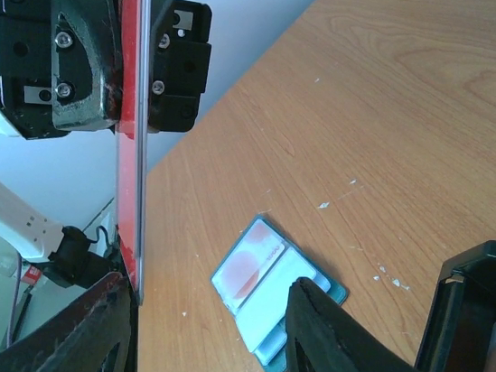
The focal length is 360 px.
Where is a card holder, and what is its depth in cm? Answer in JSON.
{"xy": [254, 278], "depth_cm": 37.4}
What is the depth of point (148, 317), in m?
0.51
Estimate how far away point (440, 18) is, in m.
0.40
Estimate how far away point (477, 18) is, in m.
0.36
